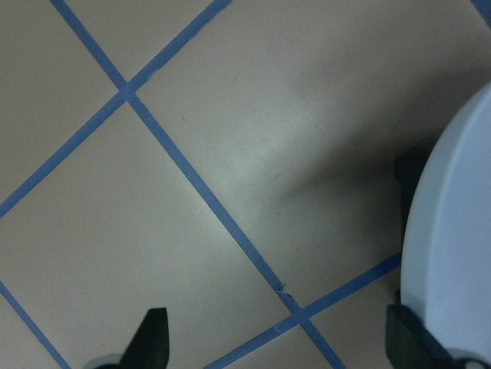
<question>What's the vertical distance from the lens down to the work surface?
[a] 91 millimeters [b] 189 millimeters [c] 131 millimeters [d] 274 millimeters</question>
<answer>d</answer>
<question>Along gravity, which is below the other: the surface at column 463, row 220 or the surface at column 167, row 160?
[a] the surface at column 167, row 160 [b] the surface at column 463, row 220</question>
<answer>a</answer>
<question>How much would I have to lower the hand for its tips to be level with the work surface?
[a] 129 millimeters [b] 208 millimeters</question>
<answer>a</answer>
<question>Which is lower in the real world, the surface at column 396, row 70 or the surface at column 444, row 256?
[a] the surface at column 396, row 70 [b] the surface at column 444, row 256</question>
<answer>a</answer>
